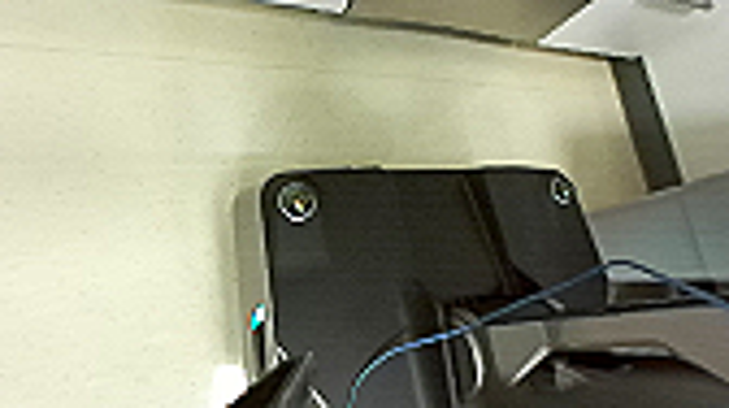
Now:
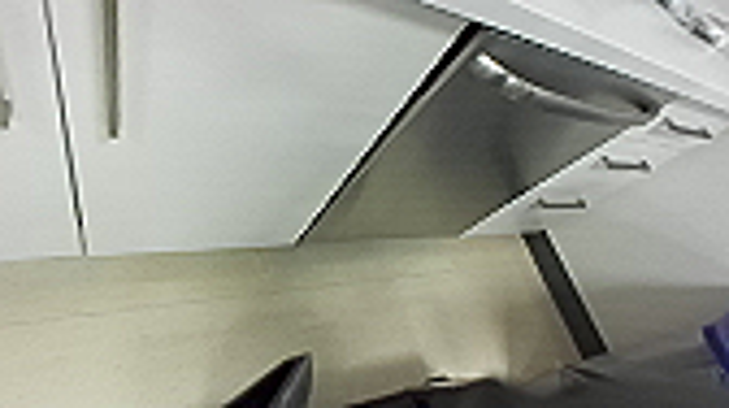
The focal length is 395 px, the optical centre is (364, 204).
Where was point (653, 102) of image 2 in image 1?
out of view
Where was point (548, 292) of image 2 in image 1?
[628, 131]
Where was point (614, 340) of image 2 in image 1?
[700, 181]
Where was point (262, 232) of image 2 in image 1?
out of view
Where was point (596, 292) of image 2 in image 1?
[692, 127]
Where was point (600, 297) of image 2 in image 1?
[699, 132]
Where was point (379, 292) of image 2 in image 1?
[435, 93]
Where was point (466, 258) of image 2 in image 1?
[541, 76]
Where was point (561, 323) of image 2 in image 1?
[638, 164]
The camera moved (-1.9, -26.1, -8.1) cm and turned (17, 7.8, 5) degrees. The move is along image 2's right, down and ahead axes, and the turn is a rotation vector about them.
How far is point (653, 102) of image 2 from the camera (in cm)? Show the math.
In image 1: out of view, so can't triangulate
Depth by eye ≈ 83.2 cm
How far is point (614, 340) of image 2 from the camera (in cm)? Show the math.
In image 1: (700, 181)
Lens distortion: small
With the camera's turn undone = (700, 181) rotated by (-17, -7.8, -5) degrees = (623, 271)
Parallax in y = 271 − 340 = -69 px
Pixels from centre = 271 − 204 = 67 px
Depth = (focal length × move down − pixels from centre × move ahead) ÷ parallax = (395 × (-26.1) − 67 × (-8.1)) ÷ (-69) = (-10309.5 − (-542.7)) ÷ (-69) = -9766.8 ÷ (-69) = 141.5 cm
